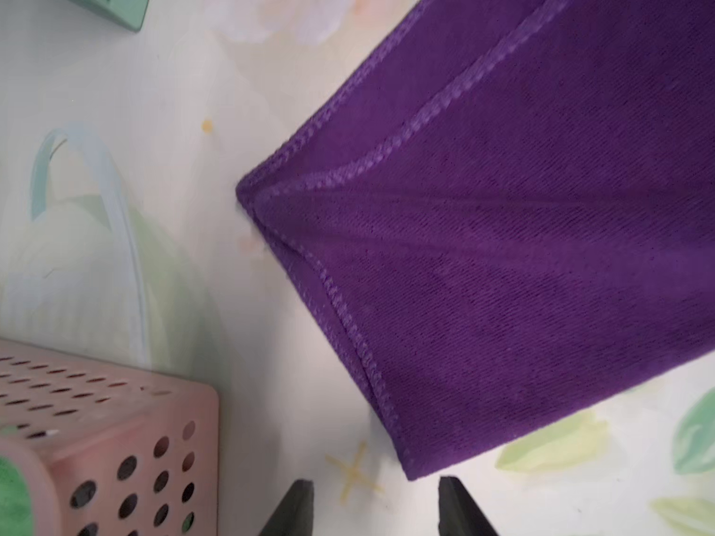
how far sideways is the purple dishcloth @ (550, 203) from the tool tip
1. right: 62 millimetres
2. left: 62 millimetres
1.
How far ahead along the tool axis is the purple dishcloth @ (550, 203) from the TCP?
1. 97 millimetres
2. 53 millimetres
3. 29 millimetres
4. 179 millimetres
2.
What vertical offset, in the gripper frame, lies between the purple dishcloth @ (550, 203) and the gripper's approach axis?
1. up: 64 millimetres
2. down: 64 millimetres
1.
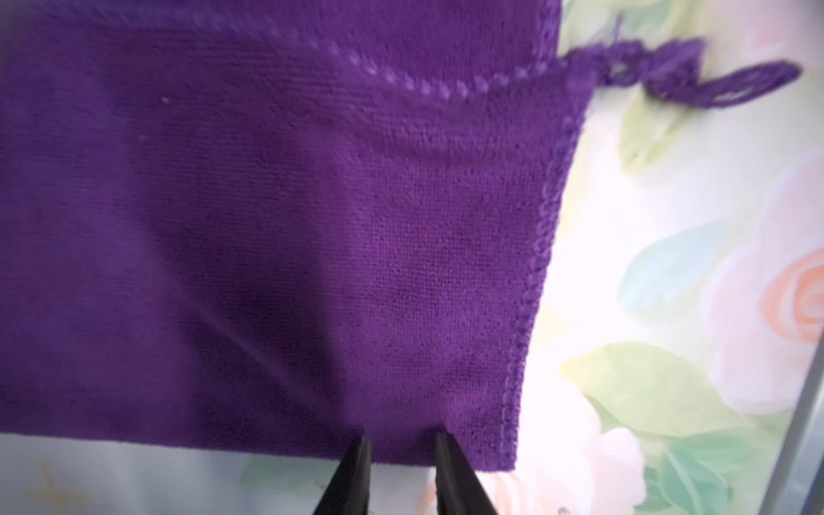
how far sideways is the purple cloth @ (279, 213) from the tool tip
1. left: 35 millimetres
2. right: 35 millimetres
1.
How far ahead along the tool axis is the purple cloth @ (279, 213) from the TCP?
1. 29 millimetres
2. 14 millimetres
2.
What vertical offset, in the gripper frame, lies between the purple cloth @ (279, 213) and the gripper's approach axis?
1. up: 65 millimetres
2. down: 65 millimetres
1.
